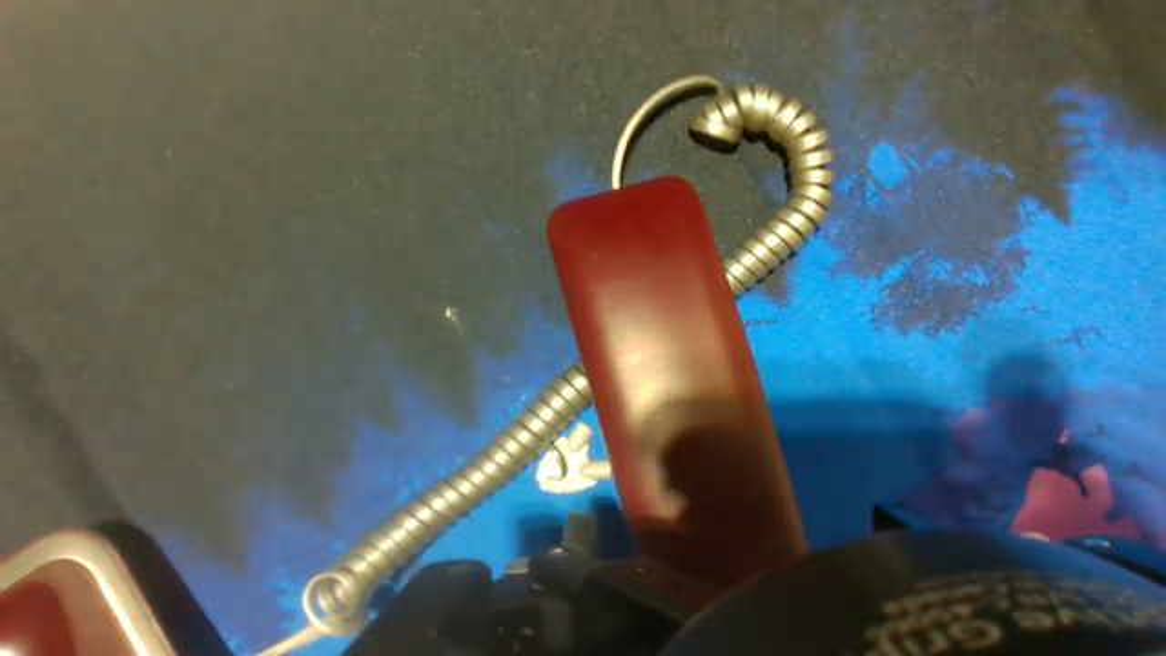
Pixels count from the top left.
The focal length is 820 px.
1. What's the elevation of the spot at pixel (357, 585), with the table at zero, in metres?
0.032 meters
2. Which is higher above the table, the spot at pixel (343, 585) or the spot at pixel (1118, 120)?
the spot at pixel (343, 585)
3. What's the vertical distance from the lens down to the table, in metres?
0.266 meters
